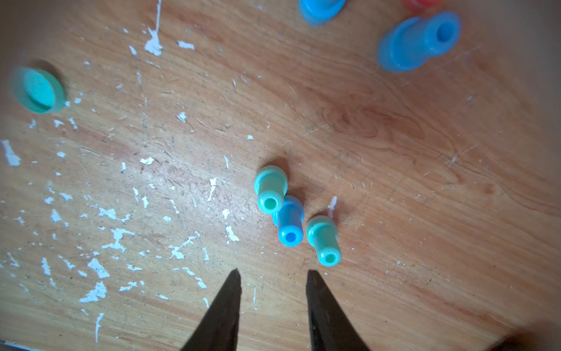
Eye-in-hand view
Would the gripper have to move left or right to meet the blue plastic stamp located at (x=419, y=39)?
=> right
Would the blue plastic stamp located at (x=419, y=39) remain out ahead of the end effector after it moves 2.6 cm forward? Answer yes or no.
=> yes
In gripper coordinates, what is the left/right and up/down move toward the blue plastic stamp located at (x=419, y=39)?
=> 7.3 cm to the right, 9.9 cm up
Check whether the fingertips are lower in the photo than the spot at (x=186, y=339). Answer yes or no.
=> no
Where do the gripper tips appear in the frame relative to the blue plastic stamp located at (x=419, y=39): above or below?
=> below
